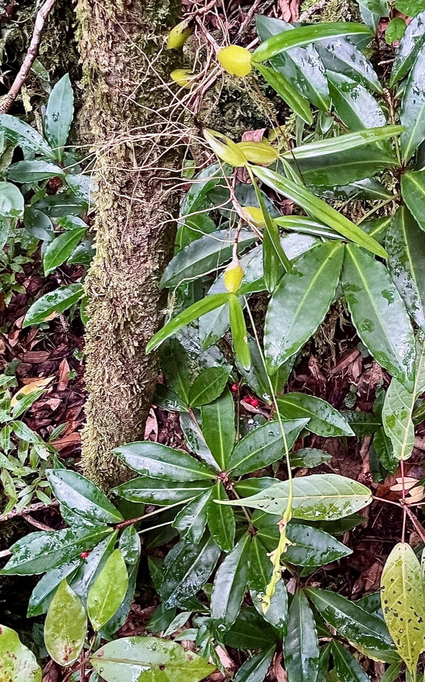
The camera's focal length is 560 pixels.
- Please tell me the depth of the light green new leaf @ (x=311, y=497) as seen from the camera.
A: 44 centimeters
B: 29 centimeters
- A
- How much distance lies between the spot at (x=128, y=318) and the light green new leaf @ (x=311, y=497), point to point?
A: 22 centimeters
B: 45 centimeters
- A
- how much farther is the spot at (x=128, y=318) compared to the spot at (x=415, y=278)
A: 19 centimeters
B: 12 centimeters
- B
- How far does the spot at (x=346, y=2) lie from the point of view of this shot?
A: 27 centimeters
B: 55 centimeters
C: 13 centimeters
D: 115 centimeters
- B
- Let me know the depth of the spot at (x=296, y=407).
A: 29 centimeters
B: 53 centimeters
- B
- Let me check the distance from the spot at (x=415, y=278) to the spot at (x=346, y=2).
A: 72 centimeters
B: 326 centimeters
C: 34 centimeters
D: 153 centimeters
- C
